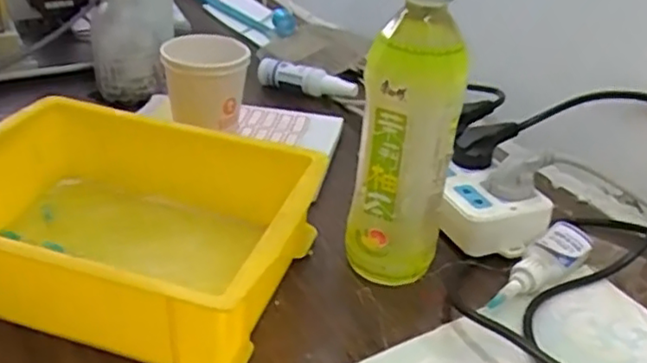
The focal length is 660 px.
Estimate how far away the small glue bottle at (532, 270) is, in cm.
49.0
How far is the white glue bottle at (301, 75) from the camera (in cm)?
73.8
